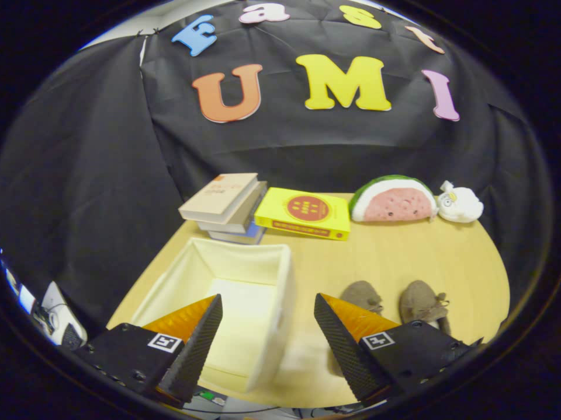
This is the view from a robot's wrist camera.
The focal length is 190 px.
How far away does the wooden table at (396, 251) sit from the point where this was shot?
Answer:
Approximately 17.1 in
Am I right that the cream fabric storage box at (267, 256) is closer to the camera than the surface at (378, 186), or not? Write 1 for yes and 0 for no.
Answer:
1
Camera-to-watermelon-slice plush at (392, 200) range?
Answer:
Approximately 19.1 in
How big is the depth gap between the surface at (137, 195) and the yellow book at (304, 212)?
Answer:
Approximately 7.3 in
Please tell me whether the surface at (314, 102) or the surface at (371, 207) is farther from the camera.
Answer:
The surface at (314, 102)
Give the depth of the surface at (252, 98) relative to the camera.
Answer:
Approximately 26.4 in
